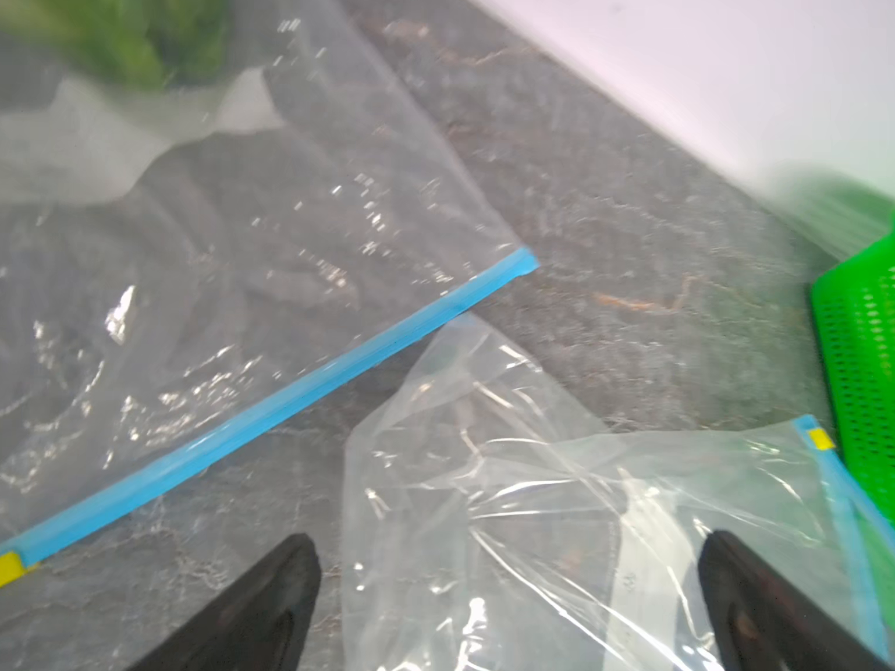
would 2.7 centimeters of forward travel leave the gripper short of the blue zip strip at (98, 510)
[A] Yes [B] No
A
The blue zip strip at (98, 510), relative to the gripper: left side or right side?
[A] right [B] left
B
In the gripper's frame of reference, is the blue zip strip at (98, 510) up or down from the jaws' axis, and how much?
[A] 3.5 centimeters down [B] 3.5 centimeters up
A
